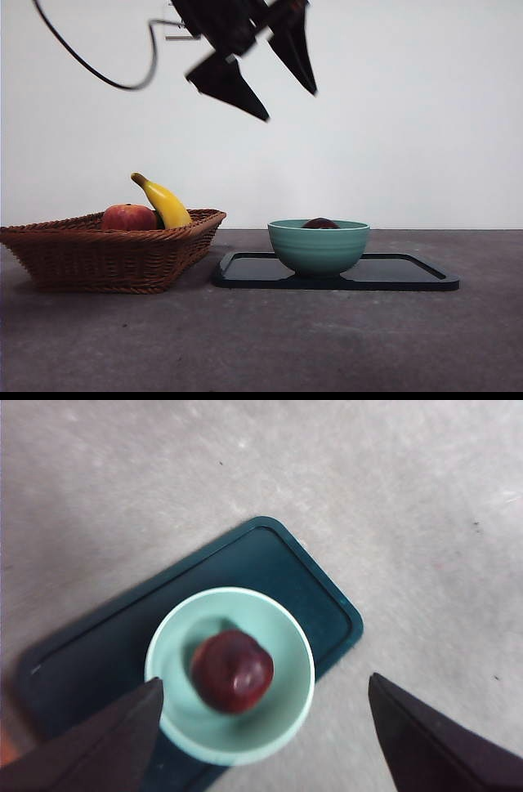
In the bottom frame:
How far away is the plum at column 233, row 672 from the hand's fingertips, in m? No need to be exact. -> 0.14 m
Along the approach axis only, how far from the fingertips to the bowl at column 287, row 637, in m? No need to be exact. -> 0.17 m
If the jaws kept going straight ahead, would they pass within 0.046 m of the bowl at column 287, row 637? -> no
